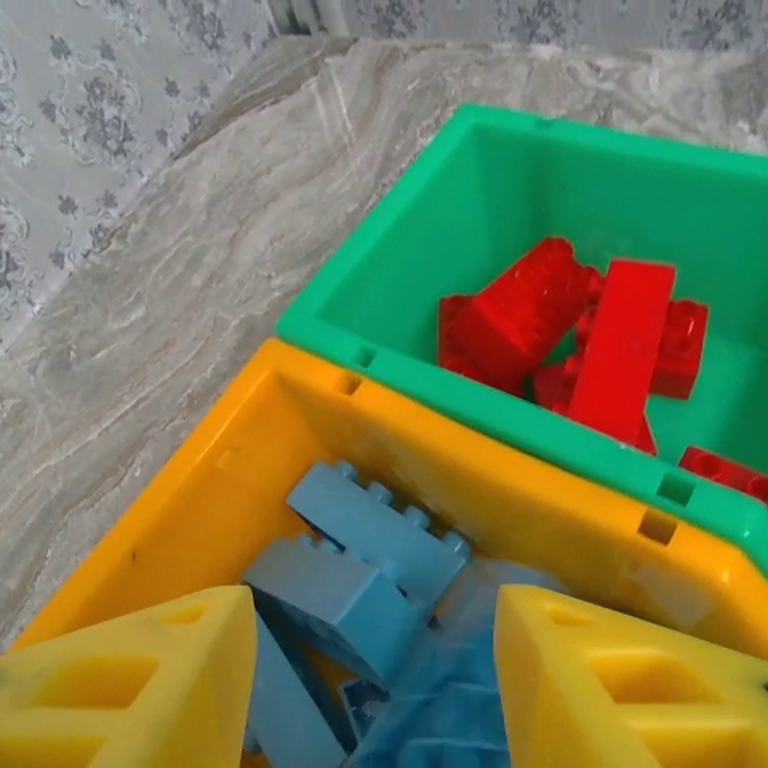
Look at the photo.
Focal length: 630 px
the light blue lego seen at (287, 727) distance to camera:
0.177m
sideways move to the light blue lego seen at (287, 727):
left 0.024m
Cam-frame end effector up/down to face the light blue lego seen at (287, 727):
down
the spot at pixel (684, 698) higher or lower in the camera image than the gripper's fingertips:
lower
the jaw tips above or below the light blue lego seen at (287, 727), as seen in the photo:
above
